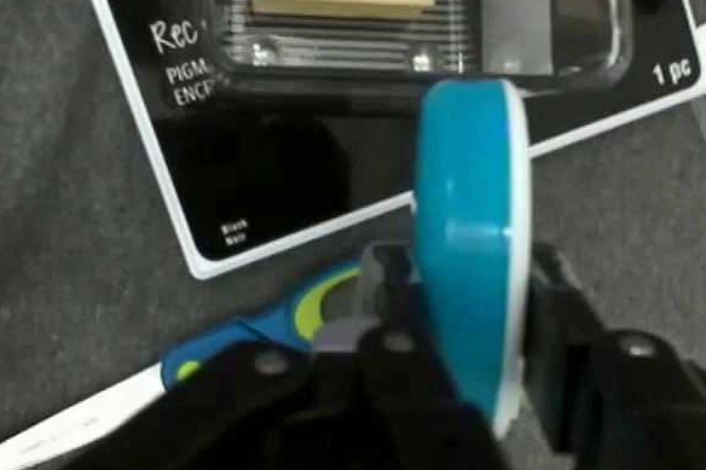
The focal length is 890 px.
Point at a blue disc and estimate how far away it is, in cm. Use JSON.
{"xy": [472, 155], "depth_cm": 16.0}
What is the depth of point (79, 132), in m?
0.293
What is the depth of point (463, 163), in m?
0.160
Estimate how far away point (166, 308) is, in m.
0.302
